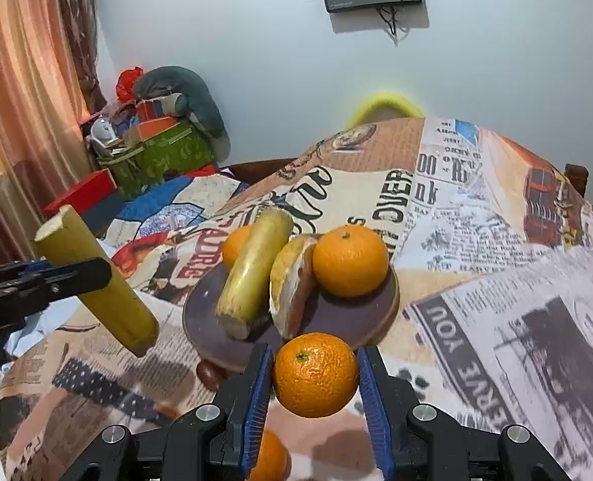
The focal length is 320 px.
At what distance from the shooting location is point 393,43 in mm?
1124

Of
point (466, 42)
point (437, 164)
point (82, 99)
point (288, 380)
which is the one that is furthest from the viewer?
point (82, 99)

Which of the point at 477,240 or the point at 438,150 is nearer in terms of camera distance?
the point at 477,240

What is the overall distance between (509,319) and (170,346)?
0.29 meters

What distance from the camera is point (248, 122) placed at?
162.8 centimetres

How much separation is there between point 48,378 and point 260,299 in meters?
0.30

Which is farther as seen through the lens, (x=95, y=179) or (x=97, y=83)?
(x=97, y=83)

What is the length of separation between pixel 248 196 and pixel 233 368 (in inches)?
18.71

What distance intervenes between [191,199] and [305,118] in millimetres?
783

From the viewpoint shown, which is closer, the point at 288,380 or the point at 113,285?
the point at 288,380

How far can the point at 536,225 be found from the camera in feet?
1.02

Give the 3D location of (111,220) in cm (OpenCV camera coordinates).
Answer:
(-69.6, -9.2, 105.6)

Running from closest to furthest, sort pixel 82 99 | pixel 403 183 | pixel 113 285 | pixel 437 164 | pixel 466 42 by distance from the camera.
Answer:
pixel 113 285, pixel 403 183, pixel 437 164, pixel 466 42, pixel 82 99

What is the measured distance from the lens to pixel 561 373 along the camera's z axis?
0.16 metres

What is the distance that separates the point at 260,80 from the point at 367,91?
53.8 centimetres

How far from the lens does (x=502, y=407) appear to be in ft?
0.50

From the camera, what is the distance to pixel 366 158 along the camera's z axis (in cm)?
52.3

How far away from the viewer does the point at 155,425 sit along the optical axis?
0.20m

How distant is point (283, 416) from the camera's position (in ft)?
0.63

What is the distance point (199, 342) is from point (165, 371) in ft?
0.15

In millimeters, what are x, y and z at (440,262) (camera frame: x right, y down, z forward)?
(142, 20, 291)

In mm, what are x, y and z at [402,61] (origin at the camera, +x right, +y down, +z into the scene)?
(437, -787, 1160)

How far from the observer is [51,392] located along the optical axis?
23.8 centimetres
